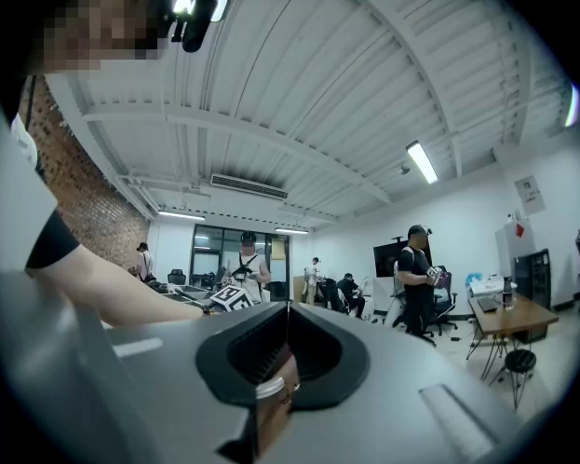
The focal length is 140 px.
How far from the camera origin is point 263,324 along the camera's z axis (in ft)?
0.243

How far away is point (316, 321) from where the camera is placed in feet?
0.245

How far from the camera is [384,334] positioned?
56mm

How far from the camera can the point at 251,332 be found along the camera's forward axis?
0.212 ft

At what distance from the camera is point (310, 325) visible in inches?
3.01

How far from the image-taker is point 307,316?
82 millimetres

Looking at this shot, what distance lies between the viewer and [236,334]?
0.189 ft

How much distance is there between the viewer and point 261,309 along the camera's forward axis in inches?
3.33

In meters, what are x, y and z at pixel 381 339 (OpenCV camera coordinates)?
(0.045, 0.054, 0.054)

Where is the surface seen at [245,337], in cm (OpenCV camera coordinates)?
(-2.2, 5.3, 6.0)

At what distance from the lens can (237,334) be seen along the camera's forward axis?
0.057m
